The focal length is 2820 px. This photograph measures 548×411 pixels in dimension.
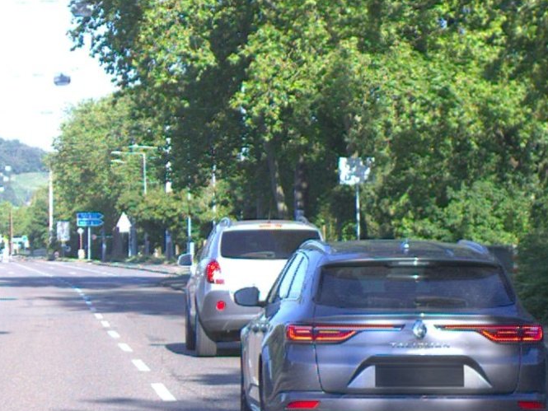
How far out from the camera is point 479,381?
17055 mm

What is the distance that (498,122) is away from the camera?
254ft

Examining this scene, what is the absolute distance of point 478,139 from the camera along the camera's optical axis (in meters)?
77.5

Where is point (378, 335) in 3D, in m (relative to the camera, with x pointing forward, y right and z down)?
(16.94, 0.62, 0.77)

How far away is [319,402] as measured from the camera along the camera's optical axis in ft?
56.1

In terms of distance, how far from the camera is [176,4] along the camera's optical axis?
3097 inches

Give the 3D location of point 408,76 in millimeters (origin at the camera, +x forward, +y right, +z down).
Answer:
(77033, 3631, -3471)

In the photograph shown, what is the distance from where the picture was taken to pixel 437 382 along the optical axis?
1690 cm

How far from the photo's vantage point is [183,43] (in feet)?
262

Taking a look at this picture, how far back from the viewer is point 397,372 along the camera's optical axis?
16934 mm

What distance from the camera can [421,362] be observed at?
16.9m

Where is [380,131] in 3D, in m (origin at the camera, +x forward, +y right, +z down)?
(76.24, 2.85, -1.97)
